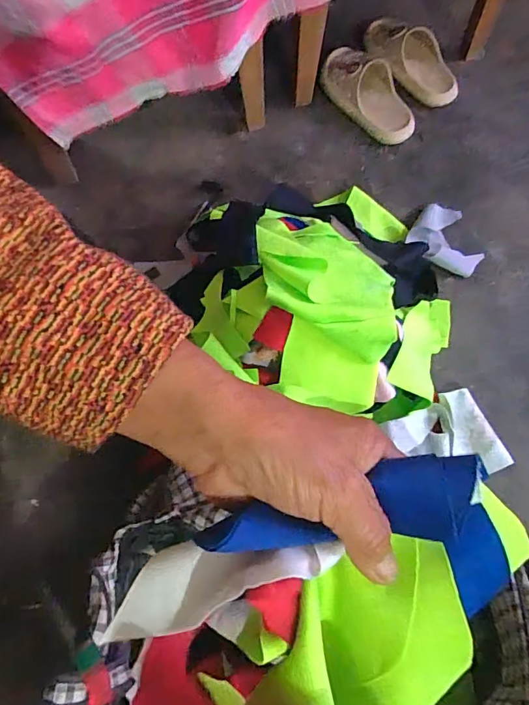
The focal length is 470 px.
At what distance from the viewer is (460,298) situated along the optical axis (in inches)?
29.50

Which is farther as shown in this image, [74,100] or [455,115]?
[455,115]

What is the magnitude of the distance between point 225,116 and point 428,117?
374 mm

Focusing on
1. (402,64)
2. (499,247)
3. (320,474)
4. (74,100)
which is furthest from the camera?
(402,64)

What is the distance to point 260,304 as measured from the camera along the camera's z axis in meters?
0.554

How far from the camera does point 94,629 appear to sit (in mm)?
440

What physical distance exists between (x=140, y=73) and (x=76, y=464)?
565 mm

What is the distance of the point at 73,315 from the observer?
201 mm

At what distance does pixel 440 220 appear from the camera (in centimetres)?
78.5

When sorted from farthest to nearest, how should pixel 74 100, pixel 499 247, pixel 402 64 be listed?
pixel 402 64, pixel 499 247, pixel 74 100

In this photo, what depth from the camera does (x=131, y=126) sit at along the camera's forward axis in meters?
0.902

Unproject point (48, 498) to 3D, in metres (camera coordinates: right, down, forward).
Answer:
(-0.308, 0.208, 0.674)

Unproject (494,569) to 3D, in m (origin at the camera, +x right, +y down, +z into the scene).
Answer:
(0.115, 0.108, 0.235)

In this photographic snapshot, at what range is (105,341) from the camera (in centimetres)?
20.1

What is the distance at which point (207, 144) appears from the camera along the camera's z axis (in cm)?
87.2

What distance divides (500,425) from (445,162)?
471mm

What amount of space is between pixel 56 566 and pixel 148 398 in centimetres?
58.3

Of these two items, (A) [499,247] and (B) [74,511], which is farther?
(A) [499,247]

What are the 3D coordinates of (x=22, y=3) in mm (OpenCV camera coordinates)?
(-283, -408, 553)

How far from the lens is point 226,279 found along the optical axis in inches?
22.54

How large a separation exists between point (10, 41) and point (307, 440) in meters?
0.663

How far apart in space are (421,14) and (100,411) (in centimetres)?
110.8

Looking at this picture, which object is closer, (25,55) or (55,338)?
(55,338)
